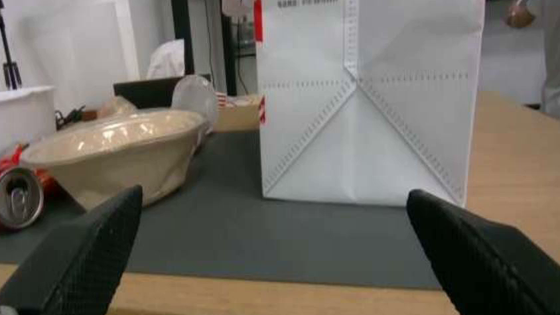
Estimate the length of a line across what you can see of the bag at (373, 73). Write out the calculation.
Physical span ~ 18.7 cm
Edge pixels: (257, 73), (478, 73)
Apparent span = 478 - 257 = 221 px
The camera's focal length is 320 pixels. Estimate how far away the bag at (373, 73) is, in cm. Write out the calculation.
Distance from the camera = focal length * physical span / apparent span = 320 * 18.7 / 221 = 27.1 cm
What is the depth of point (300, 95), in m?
0.312
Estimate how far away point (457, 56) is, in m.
0.261
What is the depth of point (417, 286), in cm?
19.9
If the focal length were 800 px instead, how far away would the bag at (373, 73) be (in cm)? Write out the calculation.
Distance from the camera = focal length * physical span / apparent span = 800 * 18.7 / 221 = 67.7 cm
